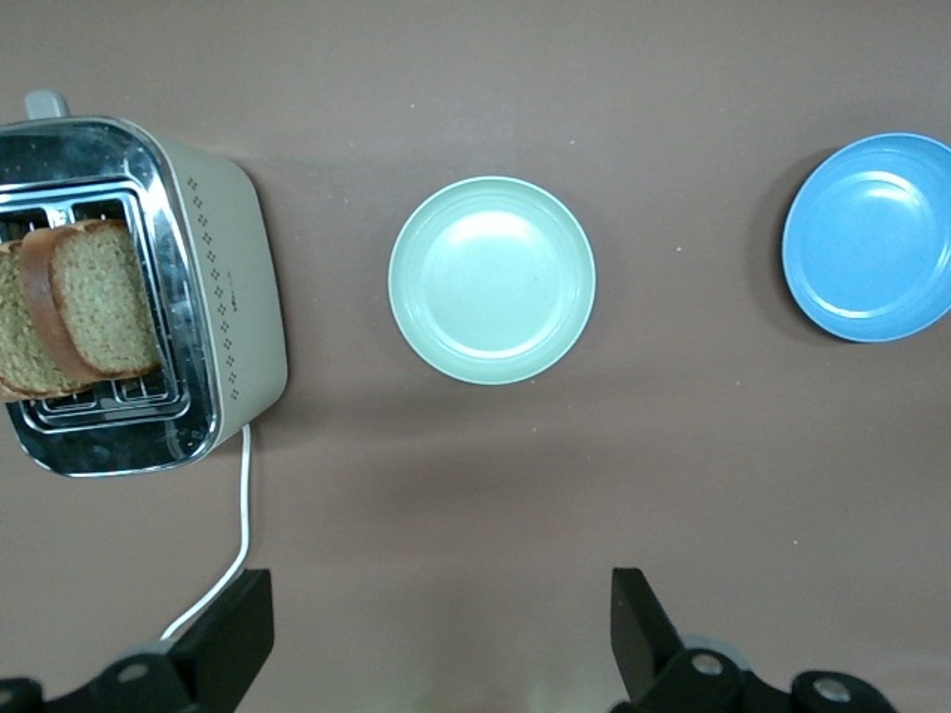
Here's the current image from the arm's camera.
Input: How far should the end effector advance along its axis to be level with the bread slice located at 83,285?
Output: 21.1 cm
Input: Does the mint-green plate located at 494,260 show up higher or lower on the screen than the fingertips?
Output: higher
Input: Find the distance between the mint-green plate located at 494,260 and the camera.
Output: 56.7 cm
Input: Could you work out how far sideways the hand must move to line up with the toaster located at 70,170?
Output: 26.2 cm to the left
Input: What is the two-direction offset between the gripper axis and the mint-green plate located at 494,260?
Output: 2.3 cm to the right; 12.7 cm up
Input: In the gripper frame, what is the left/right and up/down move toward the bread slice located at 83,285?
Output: 24.5 cm to the left; 9.4 cm up
